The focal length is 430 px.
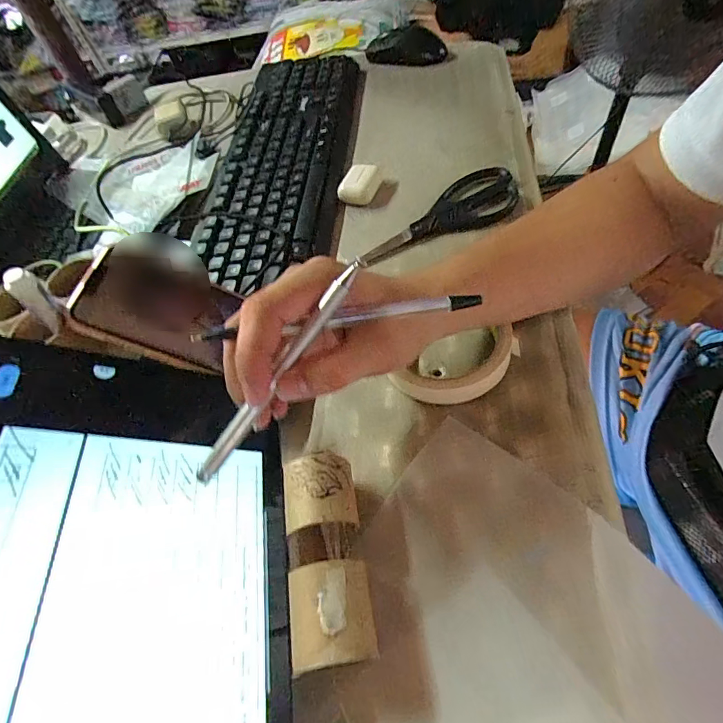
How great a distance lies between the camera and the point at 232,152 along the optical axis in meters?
0.490

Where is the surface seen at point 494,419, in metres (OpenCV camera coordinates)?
(0.088, 0.038, 0.285)

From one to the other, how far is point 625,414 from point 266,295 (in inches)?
17.41

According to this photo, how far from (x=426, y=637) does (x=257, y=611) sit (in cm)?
8.9

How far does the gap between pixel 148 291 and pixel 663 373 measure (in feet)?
1.633

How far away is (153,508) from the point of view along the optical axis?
0.702ft

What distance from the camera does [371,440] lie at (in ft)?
0.978

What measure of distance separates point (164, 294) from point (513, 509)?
27.1 centimetres

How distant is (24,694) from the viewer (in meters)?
0.158

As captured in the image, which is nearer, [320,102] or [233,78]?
[320,102]

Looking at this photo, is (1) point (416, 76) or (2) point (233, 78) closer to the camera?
(1) point (416, 76)

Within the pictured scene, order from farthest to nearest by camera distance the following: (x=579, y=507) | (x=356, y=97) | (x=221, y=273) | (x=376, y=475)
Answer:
(x=356, y=97), (x=221, y=273), (x=376, y=475), (x=579, y=507)

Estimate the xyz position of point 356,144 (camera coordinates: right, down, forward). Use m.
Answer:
(-0.006, -0.254, 0.490)

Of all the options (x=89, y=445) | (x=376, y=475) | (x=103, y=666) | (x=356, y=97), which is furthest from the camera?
(x=356, y=97)

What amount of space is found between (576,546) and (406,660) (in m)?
0.108

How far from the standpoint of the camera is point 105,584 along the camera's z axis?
189 millimetres

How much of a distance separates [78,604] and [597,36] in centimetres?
261.1

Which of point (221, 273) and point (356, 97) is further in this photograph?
point (356, 97)

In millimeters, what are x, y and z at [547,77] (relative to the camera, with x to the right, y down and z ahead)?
(845, -1292, 1902)

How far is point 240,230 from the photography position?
413 mm

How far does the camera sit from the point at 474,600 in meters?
0.234

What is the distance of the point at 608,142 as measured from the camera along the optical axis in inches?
44.02

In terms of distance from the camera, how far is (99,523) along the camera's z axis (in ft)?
0.656
